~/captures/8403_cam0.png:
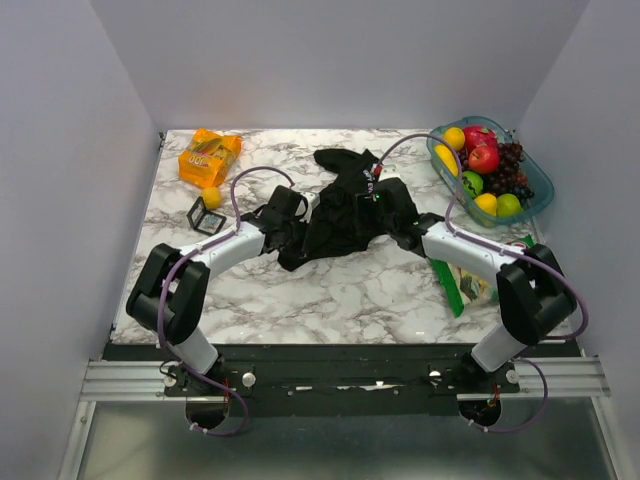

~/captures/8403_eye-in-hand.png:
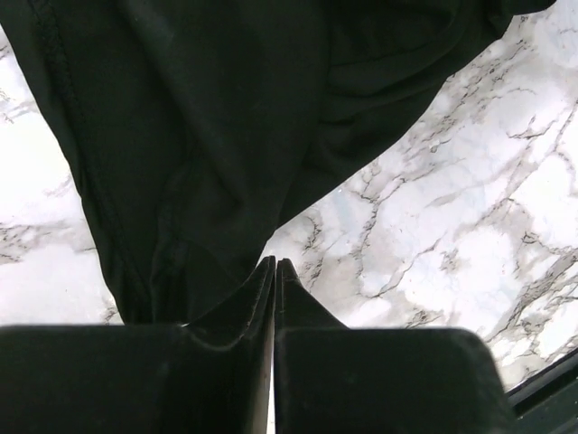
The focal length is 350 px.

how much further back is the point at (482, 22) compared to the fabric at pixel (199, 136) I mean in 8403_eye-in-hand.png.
3.4 cm
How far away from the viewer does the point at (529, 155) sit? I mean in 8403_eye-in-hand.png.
21.3 cm
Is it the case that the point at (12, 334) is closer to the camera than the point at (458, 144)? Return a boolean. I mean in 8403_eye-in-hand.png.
true
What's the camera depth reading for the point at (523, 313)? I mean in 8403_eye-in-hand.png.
25.3 cm
